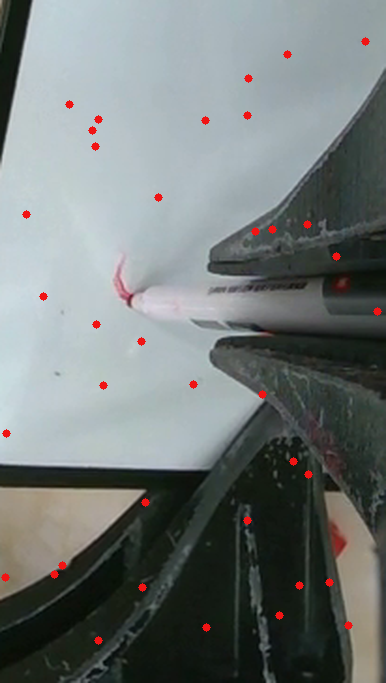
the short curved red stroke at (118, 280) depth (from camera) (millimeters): 193
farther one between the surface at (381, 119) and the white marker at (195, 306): white marker at (195, 306)
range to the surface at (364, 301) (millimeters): 102
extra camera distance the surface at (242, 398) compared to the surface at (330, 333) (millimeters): 112
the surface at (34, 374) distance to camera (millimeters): 191
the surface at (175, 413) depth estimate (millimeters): 215
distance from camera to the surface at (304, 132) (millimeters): 201
